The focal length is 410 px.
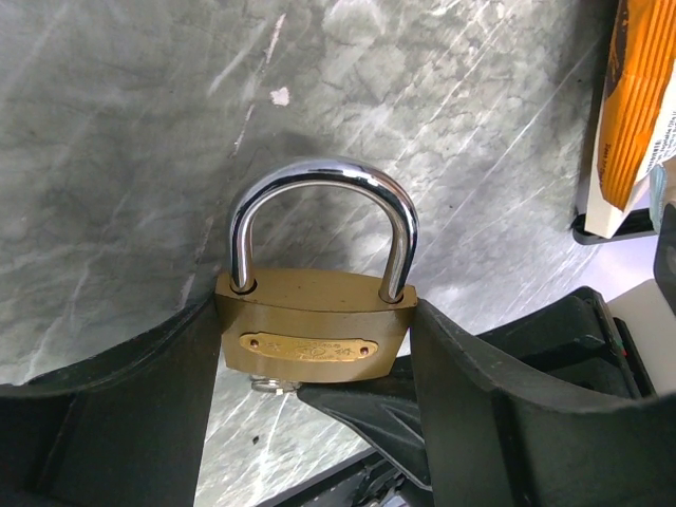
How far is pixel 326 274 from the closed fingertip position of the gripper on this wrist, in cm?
1.3

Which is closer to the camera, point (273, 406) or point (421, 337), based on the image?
point (421, 337)

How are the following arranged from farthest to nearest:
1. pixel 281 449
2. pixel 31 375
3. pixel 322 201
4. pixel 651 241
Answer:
pixel 651 241 → pixel 281 449 → pixel 322 201 → pixel 31 375

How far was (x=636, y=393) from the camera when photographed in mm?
136

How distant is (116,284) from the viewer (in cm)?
12.3

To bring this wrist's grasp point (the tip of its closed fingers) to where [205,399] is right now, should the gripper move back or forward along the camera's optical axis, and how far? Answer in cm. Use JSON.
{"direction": "back", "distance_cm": 2.8}

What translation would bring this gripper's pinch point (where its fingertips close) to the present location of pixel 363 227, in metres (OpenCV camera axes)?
(0.018, -0.031, 0.037)

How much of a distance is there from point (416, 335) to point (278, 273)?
0.05 meters

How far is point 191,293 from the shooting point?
0.14 metres

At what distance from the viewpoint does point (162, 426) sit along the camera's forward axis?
91 mm

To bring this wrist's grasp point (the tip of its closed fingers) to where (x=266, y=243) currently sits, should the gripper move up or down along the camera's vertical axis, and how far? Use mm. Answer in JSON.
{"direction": "up", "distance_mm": 22}

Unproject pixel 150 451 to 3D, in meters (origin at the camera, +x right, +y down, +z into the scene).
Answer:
(-0.039, 0.041, 0.085)

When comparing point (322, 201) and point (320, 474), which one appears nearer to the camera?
point (322, 201)

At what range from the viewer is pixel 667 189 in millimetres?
292

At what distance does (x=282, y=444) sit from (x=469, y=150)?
0.20 m

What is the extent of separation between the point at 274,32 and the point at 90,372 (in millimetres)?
95

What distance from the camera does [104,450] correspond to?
0.225 ft

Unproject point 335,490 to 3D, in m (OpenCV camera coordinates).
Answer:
(-0.001, 0.214, 0.374)

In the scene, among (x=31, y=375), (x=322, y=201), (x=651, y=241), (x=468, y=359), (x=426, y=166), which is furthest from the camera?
(x=651, y=241)

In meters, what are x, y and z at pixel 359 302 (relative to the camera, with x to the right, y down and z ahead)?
(0.008, 0.015, 0.138)

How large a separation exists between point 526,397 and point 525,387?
10 mm

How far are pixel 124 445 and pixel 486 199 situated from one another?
9.06 inches

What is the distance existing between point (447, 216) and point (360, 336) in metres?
0.12

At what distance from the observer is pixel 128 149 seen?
10.4 centimetres

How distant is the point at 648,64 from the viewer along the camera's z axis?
0.17 meters

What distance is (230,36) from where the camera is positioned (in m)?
0.10
